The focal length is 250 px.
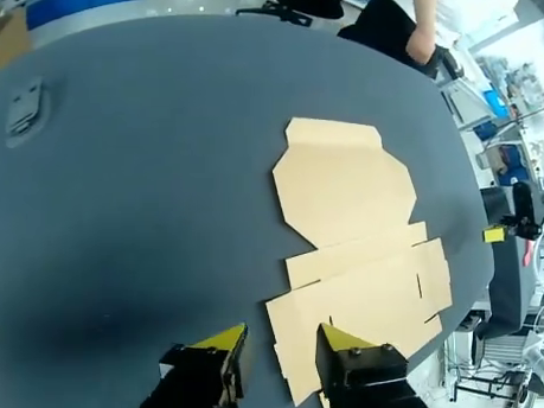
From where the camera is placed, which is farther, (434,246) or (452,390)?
(452,390)

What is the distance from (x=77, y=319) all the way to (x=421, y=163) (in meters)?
0.613

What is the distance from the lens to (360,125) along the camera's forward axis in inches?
15.63

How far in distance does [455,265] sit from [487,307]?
3.189 feet

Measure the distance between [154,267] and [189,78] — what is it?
9.72 inches

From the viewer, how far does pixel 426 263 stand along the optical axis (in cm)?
37.7

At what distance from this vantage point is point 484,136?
265.2cm

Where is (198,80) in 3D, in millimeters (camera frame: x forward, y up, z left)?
(306, 174, 101)

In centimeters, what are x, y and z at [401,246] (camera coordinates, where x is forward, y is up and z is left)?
(36.1, -6.3, -20.8)

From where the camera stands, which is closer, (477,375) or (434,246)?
(434,246)

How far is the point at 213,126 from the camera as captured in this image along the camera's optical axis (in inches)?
11.59

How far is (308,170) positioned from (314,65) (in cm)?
22.5

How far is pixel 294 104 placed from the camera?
353 mm

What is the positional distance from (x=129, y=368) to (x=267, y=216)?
230 millimetres

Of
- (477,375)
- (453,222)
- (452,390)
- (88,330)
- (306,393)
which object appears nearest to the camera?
(88,330)

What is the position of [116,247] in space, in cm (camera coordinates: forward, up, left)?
(21.6, -3.8, 15.9)

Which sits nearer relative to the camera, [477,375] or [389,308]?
[389,308]

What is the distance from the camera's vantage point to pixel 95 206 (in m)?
0.217

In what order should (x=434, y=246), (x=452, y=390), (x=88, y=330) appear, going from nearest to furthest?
(x=88, y=330), (x=434, y=246), (x=452, y=390)

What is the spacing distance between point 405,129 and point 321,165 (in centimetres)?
26.8

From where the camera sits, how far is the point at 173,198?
253 millimetres

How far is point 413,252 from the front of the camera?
370 millimetres

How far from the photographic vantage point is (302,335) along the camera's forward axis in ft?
0.851
